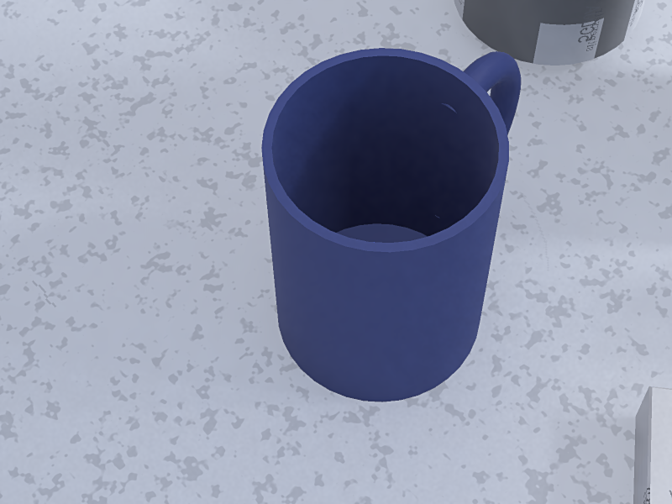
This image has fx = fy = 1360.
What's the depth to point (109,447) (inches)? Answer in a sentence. The camera depth at point (109,447) is 17.9 inches.
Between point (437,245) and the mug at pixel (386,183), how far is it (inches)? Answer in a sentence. In the real scene, the mug at pixel (386,183) and point (437,245) are separated by 3.8 inches, point to point.
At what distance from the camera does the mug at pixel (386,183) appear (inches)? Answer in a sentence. The distance between the lens and the mug at pixel (386,183) is 18.6 inches.
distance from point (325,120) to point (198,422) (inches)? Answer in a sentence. In the real scene, point (325,120) and point (198,422) are separated by 4.4 inches, point to point.
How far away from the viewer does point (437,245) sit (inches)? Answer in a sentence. Point (437,245) appears at a camera distance of 14.9 inches.
